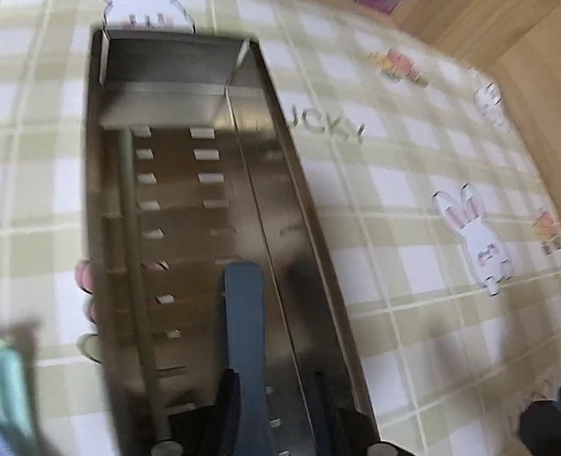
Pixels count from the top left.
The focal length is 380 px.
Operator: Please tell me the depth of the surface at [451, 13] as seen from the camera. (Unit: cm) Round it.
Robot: 40 cm.
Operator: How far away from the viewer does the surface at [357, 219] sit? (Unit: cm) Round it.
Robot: About 23 cm.
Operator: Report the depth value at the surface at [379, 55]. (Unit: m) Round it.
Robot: 0.36 m from the camera.
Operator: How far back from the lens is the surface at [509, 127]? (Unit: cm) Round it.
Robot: 45 cm.
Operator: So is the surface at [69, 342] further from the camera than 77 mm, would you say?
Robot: Yep
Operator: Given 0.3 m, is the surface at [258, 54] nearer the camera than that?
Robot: Yep
